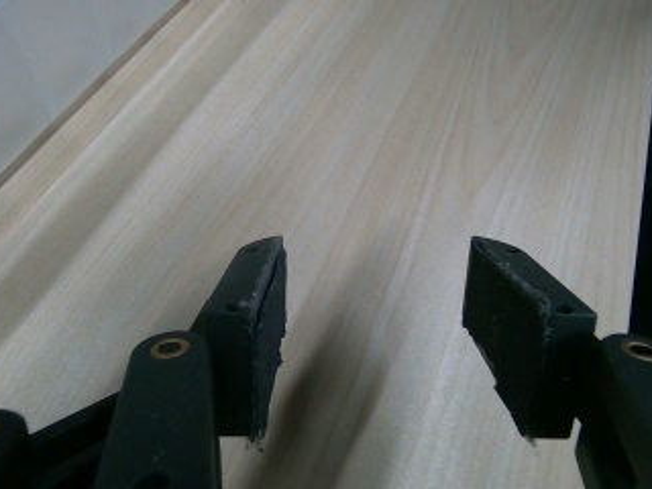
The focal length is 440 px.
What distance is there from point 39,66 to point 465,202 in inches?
5.34

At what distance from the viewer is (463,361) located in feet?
0.443

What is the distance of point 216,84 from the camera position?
0.521ft

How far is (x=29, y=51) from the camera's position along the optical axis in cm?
11.0

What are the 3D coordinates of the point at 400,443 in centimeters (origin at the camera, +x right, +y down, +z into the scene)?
(2.1, 5.6, 12.3)

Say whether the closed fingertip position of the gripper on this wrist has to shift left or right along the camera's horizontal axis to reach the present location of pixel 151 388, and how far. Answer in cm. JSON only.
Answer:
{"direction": "left", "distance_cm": 3.6}

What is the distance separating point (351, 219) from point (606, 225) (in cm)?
10.1

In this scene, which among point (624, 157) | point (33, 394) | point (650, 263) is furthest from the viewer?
point (650, 263)

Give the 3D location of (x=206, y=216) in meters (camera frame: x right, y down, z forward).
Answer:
(-0.037, -0.009, 0.139)

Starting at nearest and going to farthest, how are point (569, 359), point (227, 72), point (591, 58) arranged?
point (569, 359) → point (227, 72) → point (591, 58)

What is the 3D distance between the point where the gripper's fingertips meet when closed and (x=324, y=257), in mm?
30

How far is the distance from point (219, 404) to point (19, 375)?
0.073m

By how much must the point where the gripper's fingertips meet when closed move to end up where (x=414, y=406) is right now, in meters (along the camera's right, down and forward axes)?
(0.013, 0.039, 0.014)

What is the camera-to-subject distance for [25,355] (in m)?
0.115

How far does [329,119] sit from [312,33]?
0.042 m

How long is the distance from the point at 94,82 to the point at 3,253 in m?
0.061

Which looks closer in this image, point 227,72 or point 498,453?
point 498,453

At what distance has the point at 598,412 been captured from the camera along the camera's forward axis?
6.5cm

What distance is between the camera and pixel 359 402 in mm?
125

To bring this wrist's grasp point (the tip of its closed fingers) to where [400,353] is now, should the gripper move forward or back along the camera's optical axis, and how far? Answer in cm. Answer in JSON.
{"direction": "forward", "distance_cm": 1.9}

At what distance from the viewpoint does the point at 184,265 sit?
0.431ft

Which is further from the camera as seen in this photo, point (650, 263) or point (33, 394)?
point (650, 263)

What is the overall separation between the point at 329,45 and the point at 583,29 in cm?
13.4

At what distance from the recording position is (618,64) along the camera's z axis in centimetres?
20.7

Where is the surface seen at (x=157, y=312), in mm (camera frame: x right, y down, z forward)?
(-47, 19, 125)

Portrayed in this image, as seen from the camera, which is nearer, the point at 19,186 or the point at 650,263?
the point at 19,186

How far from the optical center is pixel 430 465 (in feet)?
0.399
